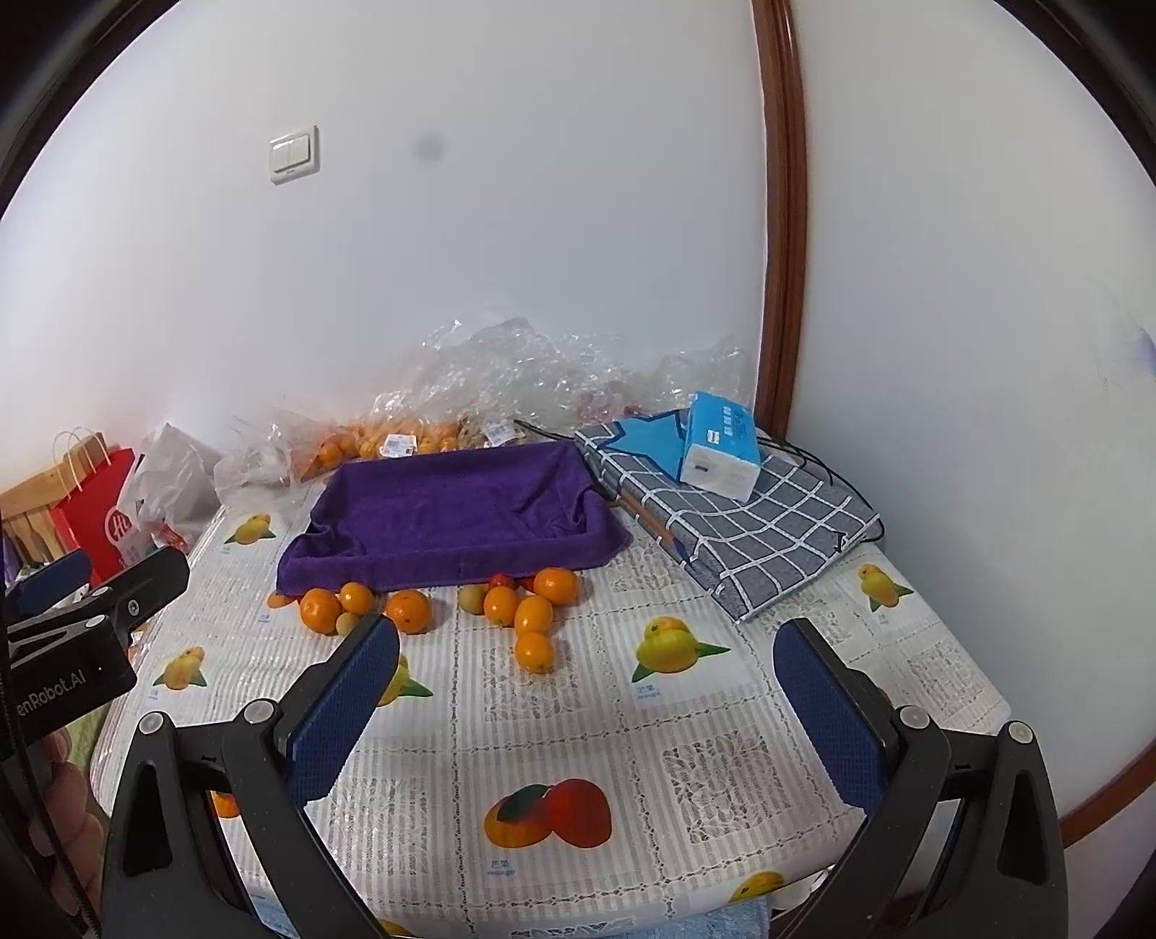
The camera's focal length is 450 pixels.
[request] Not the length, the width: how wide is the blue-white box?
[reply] ~93 mm
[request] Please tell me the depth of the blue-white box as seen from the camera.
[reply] ~481 mm
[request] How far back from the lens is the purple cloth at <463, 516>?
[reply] ~503 mm
